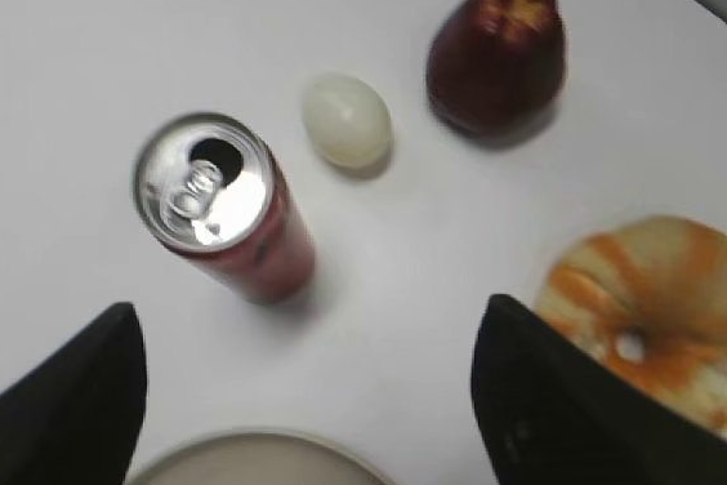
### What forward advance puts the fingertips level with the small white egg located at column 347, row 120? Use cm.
about 21.0 centimeters

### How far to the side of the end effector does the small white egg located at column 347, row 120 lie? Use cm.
right by 2.2 centimeters

